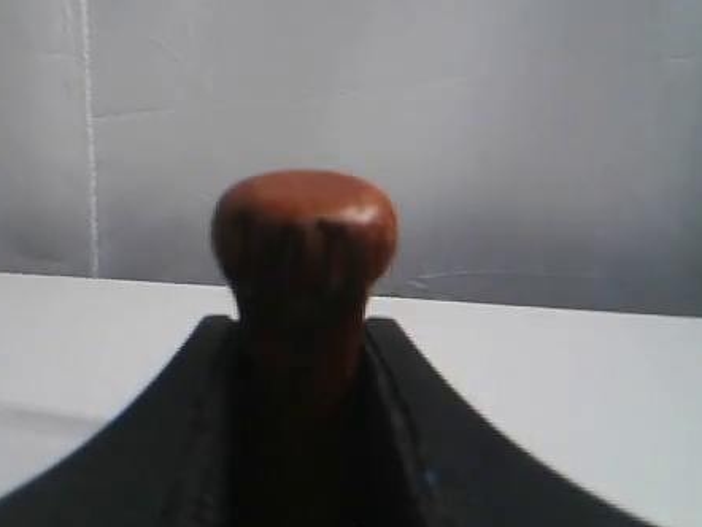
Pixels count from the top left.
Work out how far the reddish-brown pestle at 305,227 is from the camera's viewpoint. Approximately 9.5 cm
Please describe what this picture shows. A glossy reddish-brown object with a rounded, knob-like top is positioned between two dark gripper fingers, with a white surface and a grey backdrop behind it.
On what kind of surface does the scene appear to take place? A plain white surface
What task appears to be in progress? Gripping or handling an object
